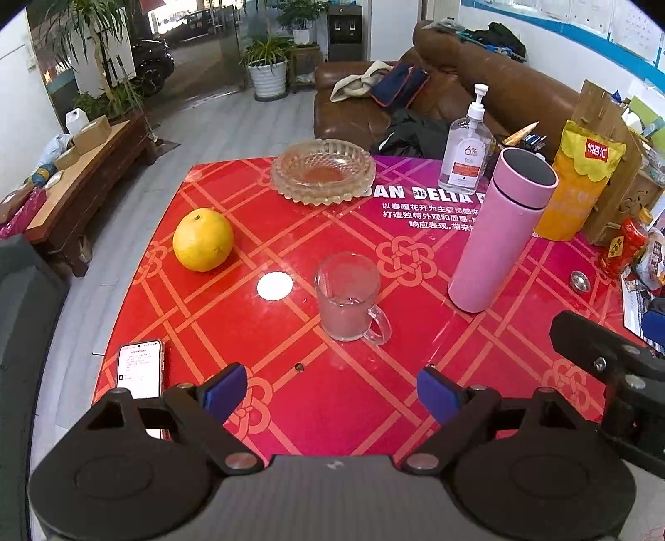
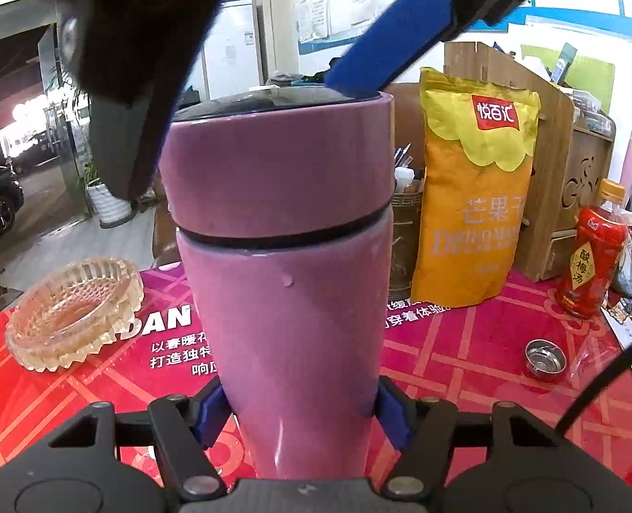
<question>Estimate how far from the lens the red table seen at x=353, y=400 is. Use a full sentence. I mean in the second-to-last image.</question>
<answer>The distance between the camera and the red table seen at x=353, y=400 comes out to 34.9 cm.</answer>
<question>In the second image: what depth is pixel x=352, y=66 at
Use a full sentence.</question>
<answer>Pixel x=352, y=66 lies at roughly 10.2 cm from the camera.</answer>
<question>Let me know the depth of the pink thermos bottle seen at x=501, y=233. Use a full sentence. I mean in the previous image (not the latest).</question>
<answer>The distance between the lens and the pink thermos bottle seen at x=501, y=233 is 29.7 cm.</answer>
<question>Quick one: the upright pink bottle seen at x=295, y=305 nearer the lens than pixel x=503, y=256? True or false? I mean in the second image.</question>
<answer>True</answer>
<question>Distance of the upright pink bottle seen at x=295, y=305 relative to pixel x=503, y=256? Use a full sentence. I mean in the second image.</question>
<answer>The distance separating pixel x=503, y=256 and the upright pink bottle seen at x=295, y=305 is roughly 33.8 cm.</answer>
